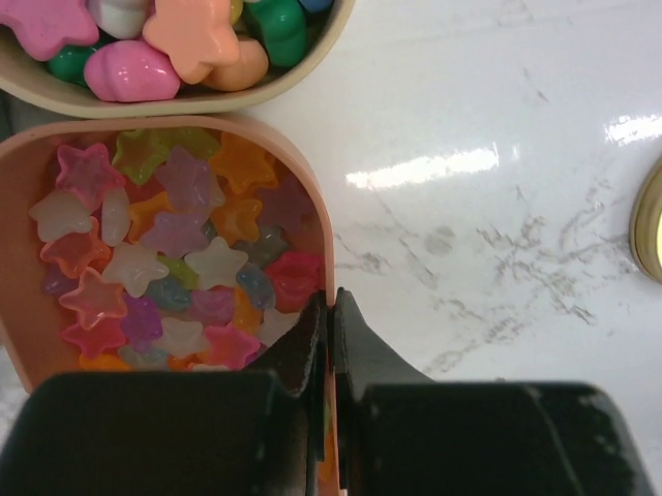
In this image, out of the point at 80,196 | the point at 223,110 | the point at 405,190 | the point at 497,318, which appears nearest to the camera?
the point at 223,110

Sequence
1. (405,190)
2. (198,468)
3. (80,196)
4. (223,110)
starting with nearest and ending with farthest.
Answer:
(198,468) → (223,110) → (80,196) → (405,190)

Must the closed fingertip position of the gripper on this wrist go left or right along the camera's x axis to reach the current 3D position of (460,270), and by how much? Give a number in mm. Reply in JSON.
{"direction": "right", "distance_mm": 57}

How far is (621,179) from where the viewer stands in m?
0.171

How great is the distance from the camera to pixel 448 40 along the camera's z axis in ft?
0.465

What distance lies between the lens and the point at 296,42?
121mm

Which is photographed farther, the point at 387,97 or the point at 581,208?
the point at 581,208

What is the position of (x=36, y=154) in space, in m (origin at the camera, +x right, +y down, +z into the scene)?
(-0.095, -0.030, 0.127)

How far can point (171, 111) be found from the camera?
0.112 metres

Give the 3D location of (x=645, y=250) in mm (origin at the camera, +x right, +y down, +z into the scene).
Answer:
(138, 0, 179)

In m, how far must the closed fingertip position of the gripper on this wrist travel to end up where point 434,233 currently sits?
0.055

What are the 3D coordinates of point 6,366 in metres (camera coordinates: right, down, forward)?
(-0.143, 0.051, 0.174)

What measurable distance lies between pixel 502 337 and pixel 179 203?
0.521ft

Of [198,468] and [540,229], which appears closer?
[198,468]

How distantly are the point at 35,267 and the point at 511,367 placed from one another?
0.213 metres

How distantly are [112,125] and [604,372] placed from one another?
25.3 cm

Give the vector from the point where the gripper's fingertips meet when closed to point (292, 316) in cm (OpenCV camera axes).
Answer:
(-1.6, 0.7, 0.7)

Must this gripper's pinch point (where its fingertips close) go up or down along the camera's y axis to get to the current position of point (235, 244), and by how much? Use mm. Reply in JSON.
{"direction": "up", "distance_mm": 20}

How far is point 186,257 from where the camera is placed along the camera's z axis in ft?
0.489

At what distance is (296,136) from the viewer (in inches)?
5.87

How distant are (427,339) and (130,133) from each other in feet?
0.493

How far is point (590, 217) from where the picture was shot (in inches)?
6.96

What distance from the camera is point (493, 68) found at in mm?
147

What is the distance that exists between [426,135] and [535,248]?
0.242ft

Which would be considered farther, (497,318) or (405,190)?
(497,318)

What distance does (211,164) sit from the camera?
0.137 metres

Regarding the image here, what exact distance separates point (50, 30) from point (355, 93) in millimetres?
91
